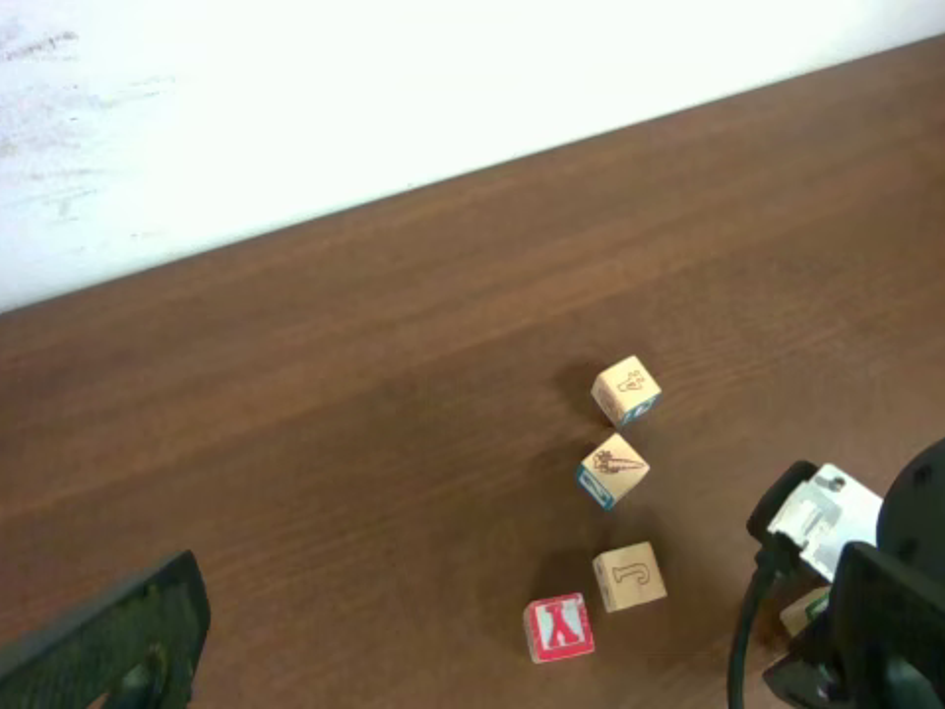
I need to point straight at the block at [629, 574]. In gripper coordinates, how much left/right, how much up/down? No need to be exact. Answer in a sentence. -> It's 59 mm right and 193 mm down.
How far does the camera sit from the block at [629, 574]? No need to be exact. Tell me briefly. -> Close to 355 mm.
